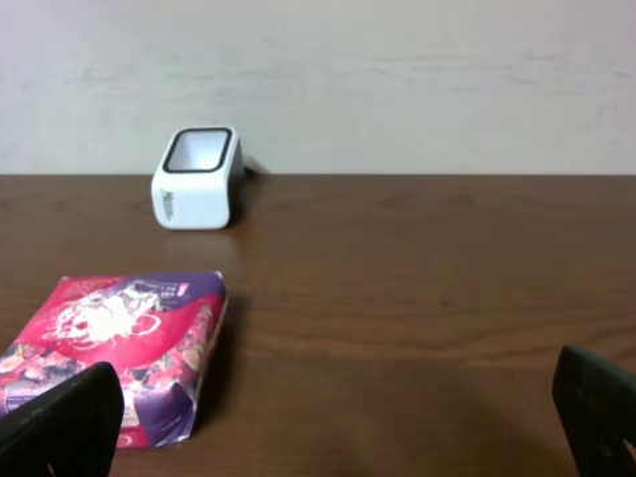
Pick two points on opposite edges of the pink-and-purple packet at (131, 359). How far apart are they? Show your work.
Real size ≈ 12.4 cm
Opposite edges: (0, 359), (208, 359)
Apparent size = 208 - 0 = 208 px
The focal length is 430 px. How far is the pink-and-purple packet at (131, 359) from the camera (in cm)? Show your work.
Depth = focal length × real size / apparent size = 430 × 12.4 / 208 = 25.6 cm
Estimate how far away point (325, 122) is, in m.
0.572
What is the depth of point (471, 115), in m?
0.548
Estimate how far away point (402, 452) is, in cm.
25.7
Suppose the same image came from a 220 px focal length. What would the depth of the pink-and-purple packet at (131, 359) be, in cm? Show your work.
Depth = focal length × real size / apparent size = 220 × 12.4 / 208 = 13.1 cm
